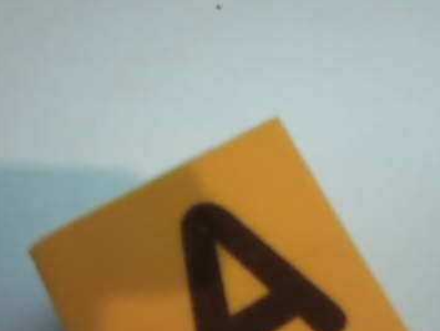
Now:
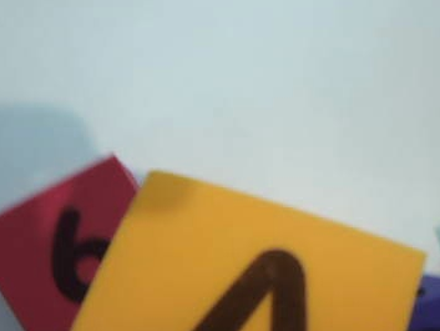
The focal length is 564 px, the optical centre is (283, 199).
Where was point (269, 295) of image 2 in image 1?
moved
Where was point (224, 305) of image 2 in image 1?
moved
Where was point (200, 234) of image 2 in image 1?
moved
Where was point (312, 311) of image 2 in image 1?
moved
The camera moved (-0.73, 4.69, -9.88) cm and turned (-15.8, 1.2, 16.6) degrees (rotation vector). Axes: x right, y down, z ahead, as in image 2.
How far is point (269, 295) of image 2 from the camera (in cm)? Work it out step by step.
Match in image 1: it moved, so can't triangulate
Depth by eye ≈ 8.5 cm
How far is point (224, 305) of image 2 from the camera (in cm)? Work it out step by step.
Match in image 1: it moved, so can't triangulate
Depth by eye ≈ 8.4 cm
